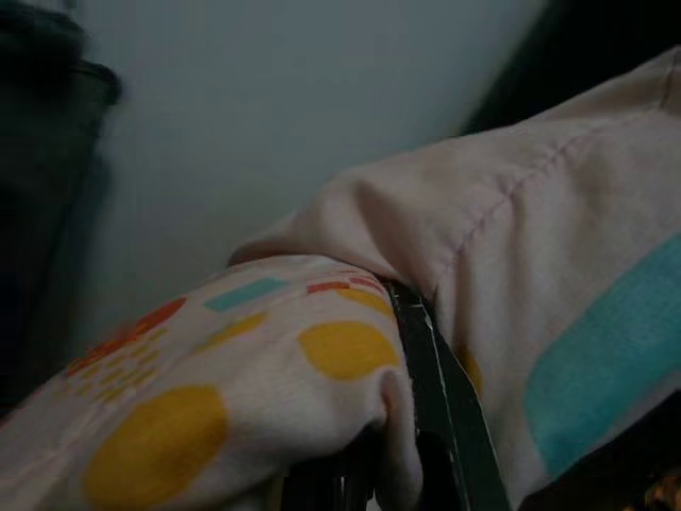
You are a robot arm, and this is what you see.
<question>Give me the range from the camera to the surface at [442, 200]. [cm] No need to be exact.</question>
<answer>10</answer>
<question>distance from camera to the surface at [310, 259]? [cm] No need to be exact.</question>
<answer>11</answer>
<question>Checking: how far is the surface at [554, 273] from my camera right now? [cm] No need to be exact.</question>
<answer>8</answer>
<question>Report the depth value at the surface at [658, 331]. [cm] No need to be exact.</question>
<answer>7</answer>
<question>Length of the straight line joining the surface at [442, 200] and the surface at [554, 273]? [cm] No need to be exact.</question>
<answer>3</answer>
